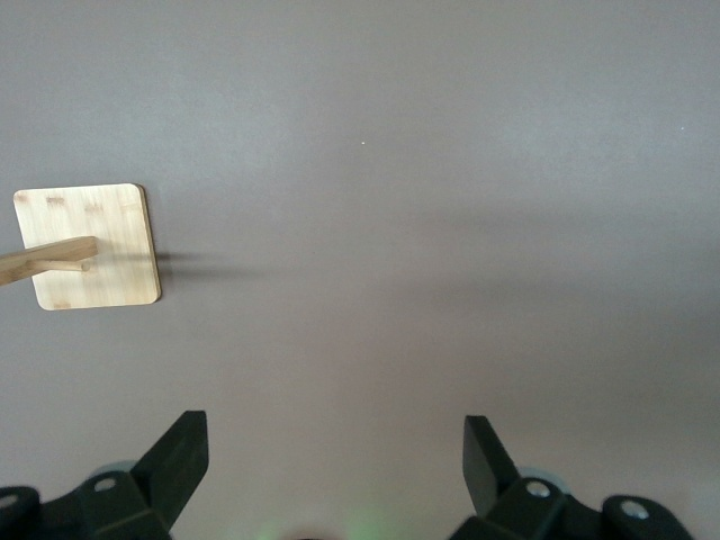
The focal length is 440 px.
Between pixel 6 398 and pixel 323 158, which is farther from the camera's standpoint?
pixel 6 398

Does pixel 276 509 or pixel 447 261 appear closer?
pixel 447 261

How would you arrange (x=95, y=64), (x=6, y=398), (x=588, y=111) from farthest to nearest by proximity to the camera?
(x=6, y=398)
(x=588, y=111)
(x=95, y=64)

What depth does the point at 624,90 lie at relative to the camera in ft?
1.839

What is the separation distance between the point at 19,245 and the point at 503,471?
2.216 feet

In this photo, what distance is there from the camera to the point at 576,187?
0.587 meters

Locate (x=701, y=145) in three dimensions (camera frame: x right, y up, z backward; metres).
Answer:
(0.455, 0.174, -0.582)

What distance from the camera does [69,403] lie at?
626mm

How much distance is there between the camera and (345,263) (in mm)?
597

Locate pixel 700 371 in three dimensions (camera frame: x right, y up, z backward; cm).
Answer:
(51.3, -14.8, -65.8)

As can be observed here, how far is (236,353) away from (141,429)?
0.623ft

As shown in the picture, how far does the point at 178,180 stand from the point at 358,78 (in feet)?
0.868

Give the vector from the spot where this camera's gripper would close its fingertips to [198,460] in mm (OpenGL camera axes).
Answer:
(-46, -1, 16)

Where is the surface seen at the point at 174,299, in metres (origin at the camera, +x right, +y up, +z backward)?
(-0.260, -0.034, -0.598)

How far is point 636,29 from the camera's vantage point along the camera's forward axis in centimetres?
54.4

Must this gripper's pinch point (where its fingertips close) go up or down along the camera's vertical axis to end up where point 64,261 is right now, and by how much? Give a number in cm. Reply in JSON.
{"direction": "up", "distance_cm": 7.6}

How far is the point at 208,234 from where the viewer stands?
58.0cm

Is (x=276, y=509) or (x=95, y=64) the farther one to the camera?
(x=276, y=509)

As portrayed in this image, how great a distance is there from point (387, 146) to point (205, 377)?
41.1 cm

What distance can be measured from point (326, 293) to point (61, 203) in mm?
358

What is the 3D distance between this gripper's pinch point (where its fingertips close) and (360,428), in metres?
0.519

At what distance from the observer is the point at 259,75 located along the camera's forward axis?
53.7 cm

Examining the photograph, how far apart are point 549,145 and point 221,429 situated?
613mm

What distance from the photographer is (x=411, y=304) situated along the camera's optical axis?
2.015ft

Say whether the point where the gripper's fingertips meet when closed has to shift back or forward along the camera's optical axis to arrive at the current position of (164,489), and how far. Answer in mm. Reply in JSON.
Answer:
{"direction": "back", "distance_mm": 42}

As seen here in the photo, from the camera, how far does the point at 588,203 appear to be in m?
0.592

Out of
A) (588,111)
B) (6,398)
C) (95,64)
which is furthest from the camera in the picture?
(6,398)
